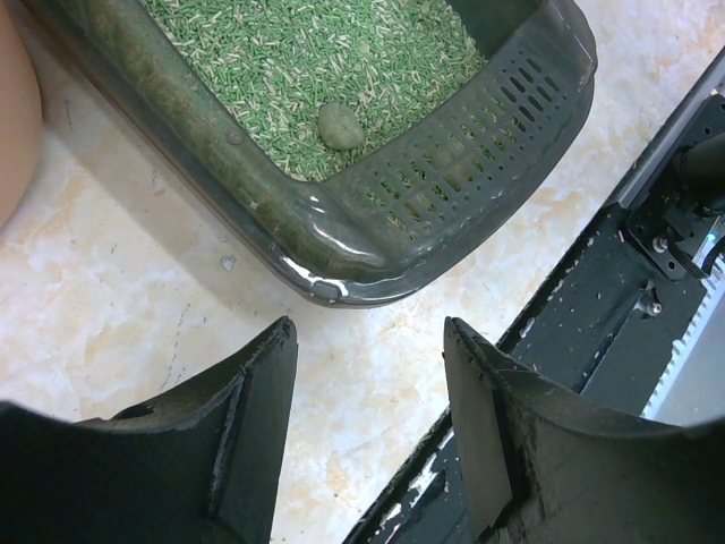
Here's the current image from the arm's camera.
Check whether the distance from the camera to the surface at column 170, row 99 exceeds 40 cm. True or false?
False.

Does the surface at column 216, row 516 appear closer to the camera than the surface at column 261, row 472 in this picture? True or false?
True.

What depth would a depth sensor at the camera report for the surface at column 690, row 42?
Looks like 43.1 cm.

Let me know the depth of the surface at column 627, row 282.
Around 35.2 cm.

What distance is the surface at column 172, row 409 from the camera at?
7.6 cm.

What's the z-distance of the surface at column 520, row 74 from the camera?
It's roughly 26.0 cm from the lens.

